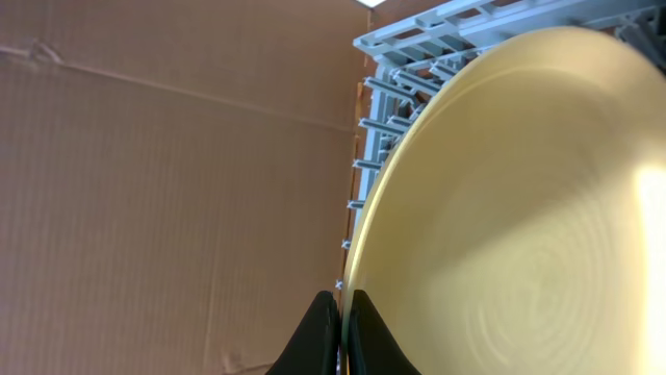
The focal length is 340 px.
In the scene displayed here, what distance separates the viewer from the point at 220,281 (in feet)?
1.52

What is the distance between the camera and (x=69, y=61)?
1.167ft

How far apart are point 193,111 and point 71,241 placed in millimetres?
199

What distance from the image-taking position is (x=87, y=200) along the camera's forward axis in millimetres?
371

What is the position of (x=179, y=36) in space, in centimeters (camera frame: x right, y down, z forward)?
(-19.4, -18.8, 41.7)

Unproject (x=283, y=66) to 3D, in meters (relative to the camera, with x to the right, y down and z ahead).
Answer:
(-0.077, -0.181, 0.500)

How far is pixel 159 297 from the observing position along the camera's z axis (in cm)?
42.1

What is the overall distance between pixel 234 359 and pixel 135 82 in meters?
0.39

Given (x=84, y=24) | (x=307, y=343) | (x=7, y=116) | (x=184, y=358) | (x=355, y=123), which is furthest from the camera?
(x=355, y=123)

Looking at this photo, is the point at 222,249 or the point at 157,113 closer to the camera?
the point at 157,113

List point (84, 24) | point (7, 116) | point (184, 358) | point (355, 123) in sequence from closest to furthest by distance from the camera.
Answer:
1. point (7, 116)
2. point (84, 24)
3. point (184, 358)
4. point (355, 123)

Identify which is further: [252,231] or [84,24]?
[252,231]

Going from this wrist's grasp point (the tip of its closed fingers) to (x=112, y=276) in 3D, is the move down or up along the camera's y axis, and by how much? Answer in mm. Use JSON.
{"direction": "down", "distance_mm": 68}

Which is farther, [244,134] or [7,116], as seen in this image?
[244,134]

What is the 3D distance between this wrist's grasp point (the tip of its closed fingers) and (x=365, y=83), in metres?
0.38

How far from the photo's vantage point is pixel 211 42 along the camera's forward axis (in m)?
0.44

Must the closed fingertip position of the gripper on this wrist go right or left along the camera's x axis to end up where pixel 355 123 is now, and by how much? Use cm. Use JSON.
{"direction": "right", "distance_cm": 3.5}

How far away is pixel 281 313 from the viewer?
0.52 meters

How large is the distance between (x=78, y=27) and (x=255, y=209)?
289 mm

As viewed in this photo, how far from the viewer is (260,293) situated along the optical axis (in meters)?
0.50

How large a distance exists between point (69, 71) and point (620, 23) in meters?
0.53

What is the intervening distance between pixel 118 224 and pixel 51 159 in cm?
9.3

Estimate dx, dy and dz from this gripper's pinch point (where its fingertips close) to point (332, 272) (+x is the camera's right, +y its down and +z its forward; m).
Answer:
(-0.004, 0.108, 0.478)

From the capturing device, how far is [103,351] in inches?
15.29

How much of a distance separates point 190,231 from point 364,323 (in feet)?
1.36

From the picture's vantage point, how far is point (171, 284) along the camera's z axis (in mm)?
428

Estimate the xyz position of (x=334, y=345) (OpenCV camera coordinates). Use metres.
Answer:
(0.000, 0.034, 0.073)
